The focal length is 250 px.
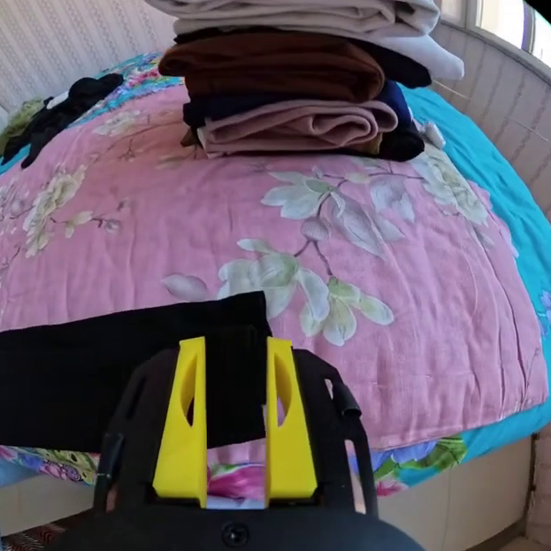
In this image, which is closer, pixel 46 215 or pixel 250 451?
pixel 250 451

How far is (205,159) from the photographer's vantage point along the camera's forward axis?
395 millimetres

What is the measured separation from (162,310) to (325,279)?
0.176 m

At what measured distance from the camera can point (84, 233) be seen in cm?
31.8

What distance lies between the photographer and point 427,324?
23.5 cm

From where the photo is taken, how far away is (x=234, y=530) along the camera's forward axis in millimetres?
34

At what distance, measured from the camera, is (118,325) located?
24.1 centimetres

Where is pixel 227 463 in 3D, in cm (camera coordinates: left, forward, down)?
(4.1, 18.4, 17.4)

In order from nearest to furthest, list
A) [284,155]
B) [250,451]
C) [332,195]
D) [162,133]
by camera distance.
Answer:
[250,451] < [332,195] < [284,155] < [162,133]

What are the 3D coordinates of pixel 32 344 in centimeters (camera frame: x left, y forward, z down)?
(33.5, 22.9, 7.2)

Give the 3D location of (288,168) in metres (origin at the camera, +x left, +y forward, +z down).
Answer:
(-0.023, 0.365, -0.159)

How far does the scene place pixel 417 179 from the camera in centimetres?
37.0

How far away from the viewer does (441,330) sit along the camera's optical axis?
23.2cm

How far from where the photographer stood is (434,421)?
18.6cm

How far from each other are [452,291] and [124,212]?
45.3cm

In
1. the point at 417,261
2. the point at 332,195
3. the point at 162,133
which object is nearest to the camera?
the point at 417,261

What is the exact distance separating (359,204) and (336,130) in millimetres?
110

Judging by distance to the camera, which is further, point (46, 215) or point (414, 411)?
point (46, 215)

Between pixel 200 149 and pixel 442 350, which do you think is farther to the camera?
pixel 200 149

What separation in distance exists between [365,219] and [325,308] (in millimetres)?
139

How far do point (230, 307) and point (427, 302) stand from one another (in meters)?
0.214

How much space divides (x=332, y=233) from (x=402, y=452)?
0.245m

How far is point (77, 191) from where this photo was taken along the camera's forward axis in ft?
1.294
